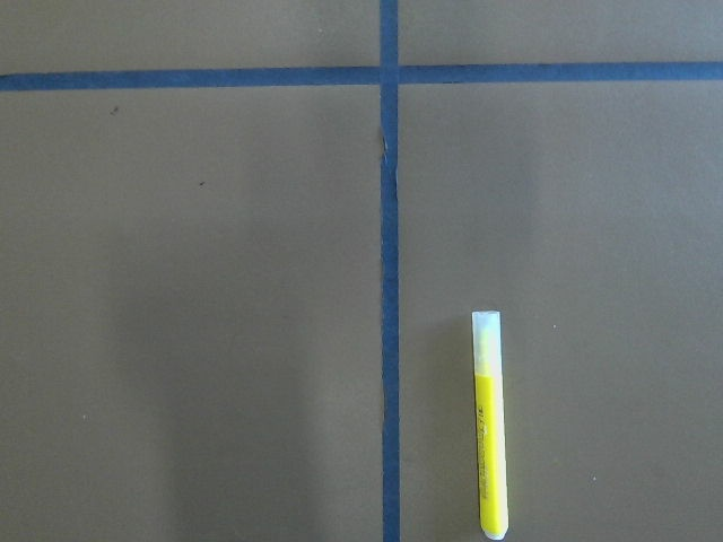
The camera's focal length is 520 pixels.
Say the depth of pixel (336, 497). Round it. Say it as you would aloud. Twelve inches
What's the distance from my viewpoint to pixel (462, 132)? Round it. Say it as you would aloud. Twelve inches
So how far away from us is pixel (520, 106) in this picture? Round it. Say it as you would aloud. Twelve inches
